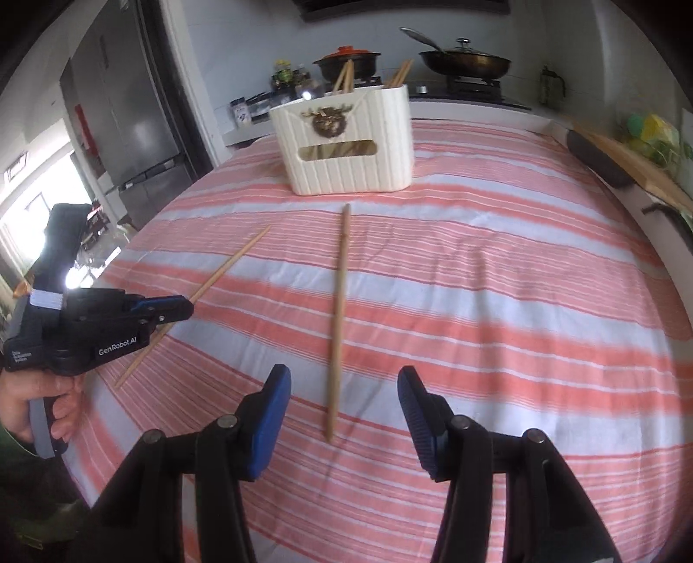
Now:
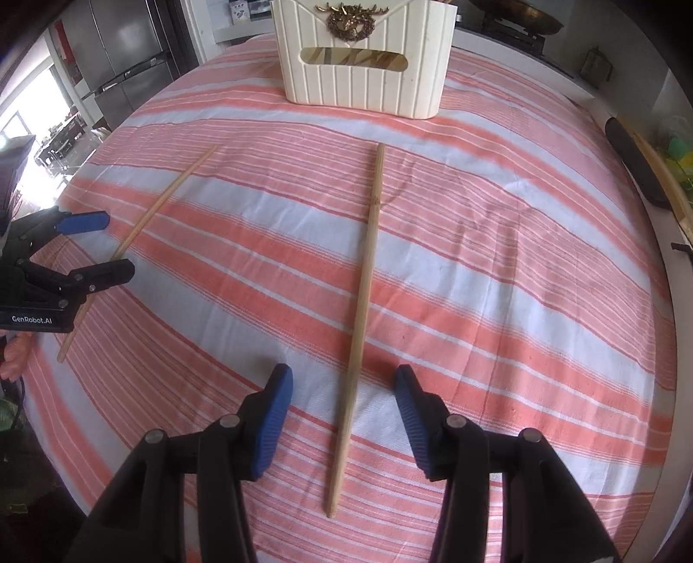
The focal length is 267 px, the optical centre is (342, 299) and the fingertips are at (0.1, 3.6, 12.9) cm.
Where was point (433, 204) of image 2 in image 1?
[412, 249]
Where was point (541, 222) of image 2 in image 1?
[507, 240]
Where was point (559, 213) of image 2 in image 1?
[523, 229]
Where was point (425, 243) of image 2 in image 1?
[407, 277]
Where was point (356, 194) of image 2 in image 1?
[353, 254]
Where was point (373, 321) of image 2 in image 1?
[373, 334]
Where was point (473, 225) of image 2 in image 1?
[445, 257]
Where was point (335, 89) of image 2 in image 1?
[329, 179]
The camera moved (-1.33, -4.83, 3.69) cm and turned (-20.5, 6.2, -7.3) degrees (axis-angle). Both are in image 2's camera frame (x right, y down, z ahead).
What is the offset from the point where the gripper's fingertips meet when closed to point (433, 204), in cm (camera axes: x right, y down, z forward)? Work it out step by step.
Match in image 1: (412, 249)
Lens distortion: too large to triangulate
Depth ≈ 16.0 cm
Right of the camera ≈ 6.0 cm
Down from the camera ≈ -6.2 cm
From the fingertips = (right, down, depth) − fingertips = (6.0, -6.2, 16.0) − (0.1, 3.6, 12.9) = (5.9, -9.8, 3.1) cm
Would closing now pinch that exact spot? no
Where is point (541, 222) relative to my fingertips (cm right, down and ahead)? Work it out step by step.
Match in image 1: (507, 240)
Lens distortion: too large to triangulate
Depth ≈ 15.5 cm
Right of the camera ≈ 15.2 cm
Down from the camera ≈ -5.8 cm
From the fingertips = (right, down, depth) − fingertips = (15.2, -5.8, 15.5) − (0.1, 3.6, 12.9) = (15.1, -9.4, 2.6) cm
Would closing now pinch that exact spot? no
